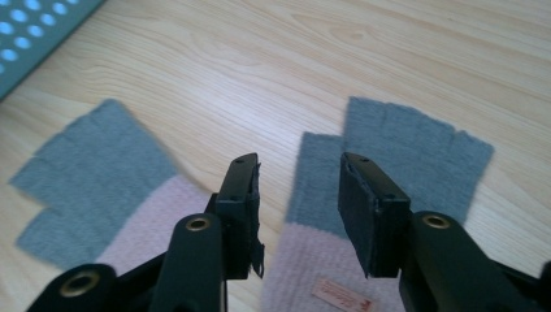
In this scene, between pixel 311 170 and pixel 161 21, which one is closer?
pixel 311 170

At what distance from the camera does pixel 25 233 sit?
0.188 m

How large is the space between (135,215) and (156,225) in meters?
0.016

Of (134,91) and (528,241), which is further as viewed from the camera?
(134,91)

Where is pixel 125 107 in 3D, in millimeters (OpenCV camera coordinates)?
(-124, -40, 232)

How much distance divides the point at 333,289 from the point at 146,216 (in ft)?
0.407

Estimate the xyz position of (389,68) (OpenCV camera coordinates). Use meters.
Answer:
(0.090, -0.069, 0.221)

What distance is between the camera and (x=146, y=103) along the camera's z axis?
0.232m

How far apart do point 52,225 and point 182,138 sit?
10.3 centimetres

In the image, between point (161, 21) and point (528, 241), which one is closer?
point (528, 241)

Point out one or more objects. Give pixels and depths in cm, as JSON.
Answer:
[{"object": "light blue perforated basket", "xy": [33, 33], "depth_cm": 24.5}]

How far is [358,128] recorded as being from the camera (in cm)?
20.0

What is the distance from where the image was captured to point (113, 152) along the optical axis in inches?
8.14

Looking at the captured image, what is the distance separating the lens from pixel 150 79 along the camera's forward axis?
241 millimetres

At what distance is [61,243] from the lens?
0.598 feet

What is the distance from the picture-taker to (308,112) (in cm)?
21.2

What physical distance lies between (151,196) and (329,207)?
0.117m

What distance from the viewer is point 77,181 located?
19.9 cm
